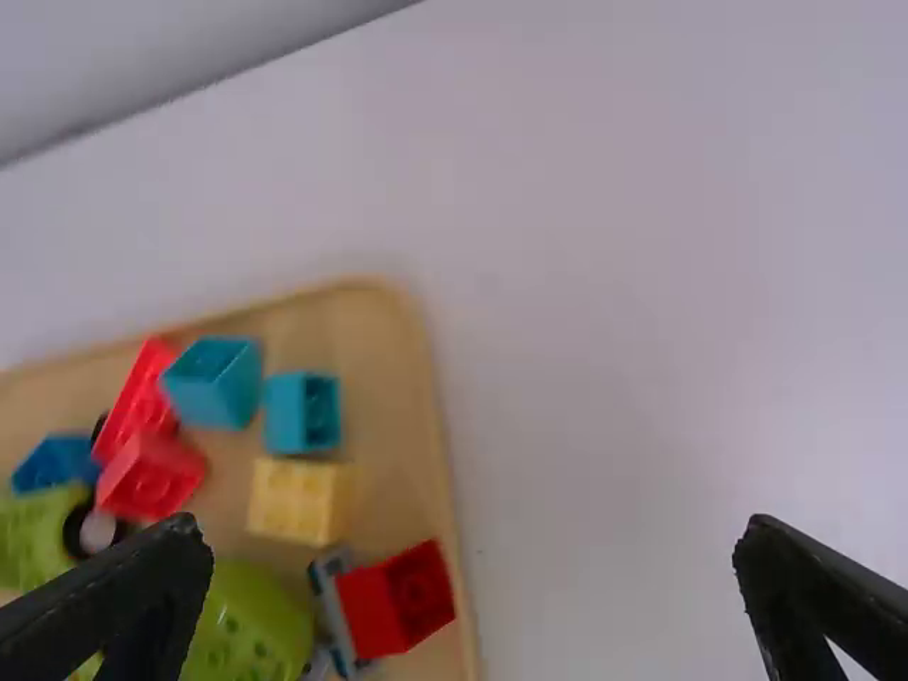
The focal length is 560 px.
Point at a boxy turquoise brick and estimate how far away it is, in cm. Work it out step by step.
Location: (302, 414)
Opposite edges: (301, 372), (301, 454)
Size in the image = 454 - 372 = 82 px
True size ≈ 3.3 cm
Depth = focal length · true size / size in the image = 560 · 3.3 / 82 = 22.5 cm
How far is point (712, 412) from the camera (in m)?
0.205
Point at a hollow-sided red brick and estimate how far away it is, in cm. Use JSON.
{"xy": [402, 598], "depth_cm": 20.2}
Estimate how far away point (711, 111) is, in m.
0.219
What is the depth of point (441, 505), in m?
0.228
